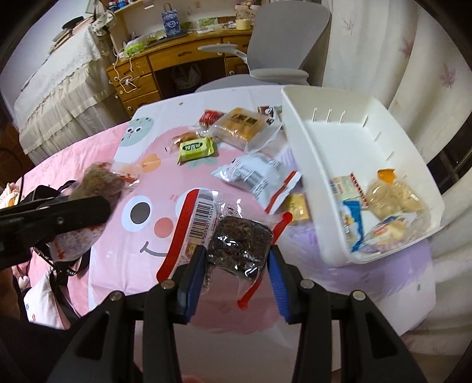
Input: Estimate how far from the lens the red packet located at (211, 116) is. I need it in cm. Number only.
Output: 33.5
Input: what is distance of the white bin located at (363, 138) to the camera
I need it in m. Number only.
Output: 0.323
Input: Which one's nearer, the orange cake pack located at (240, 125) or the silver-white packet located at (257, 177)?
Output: silver-white packet
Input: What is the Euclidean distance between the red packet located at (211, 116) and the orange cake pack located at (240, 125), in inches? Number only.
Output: 3.3
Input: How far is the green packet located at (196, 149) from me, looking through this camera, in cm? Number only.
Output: 31.2
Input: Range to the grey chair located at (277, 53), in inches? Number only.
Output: 23.8
